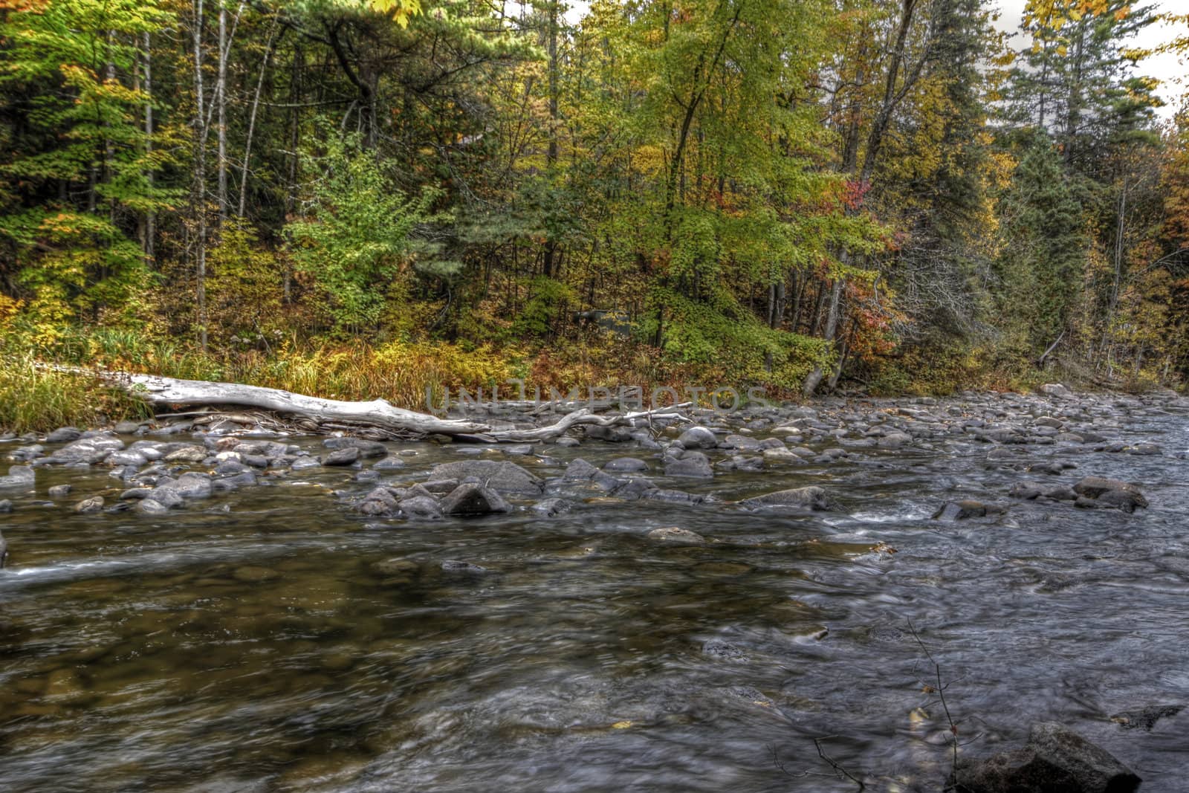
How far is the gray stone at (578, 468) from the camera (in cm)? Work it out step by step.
Endpoints: (564, 472), (598, 472)
True size ≈ 36.1 cm
Apparent size = 598 - 564 = 34 px
Focal length ≈ 640 px
Distance = focal length * true size / apparent size = 640 * 36.1 / 34 = 679.5 cm
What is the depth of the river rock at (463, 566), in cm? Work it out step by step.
Endpoints: (440, 565), (487, 570)
True size ≈ 27.5 cm
Apparent size = sqrt((487 - 440)^2 + (570 - 565)^2) = 47 px
Distance = focal length * true size / apparent size = 640 * 27.5 / 47 = 374.5 cm
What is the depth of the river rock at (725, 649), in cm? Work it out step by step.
Endpoints: (702, 645), (749, 658)
True size ≈ 20.7 cm
Apparent size = sqrt((749 - 702)^2 + (658 - 645)^2) = 49 px
Distance = focal length * true size / apparent size = 640 * 20.7 / 49 = 270.4 cm
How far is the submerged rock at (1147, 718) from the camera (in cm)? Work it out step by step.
Endpoints: (1115, 723), (1183, 706)
True size ≈ 24.1 cm
Apparent size = sqrt((1183 - 1115)^2 + (723 - 706)^2) = 70 px
Distance = focal length * true size / apparent size = 640 * 24.1 / 70 = 220.3 cm
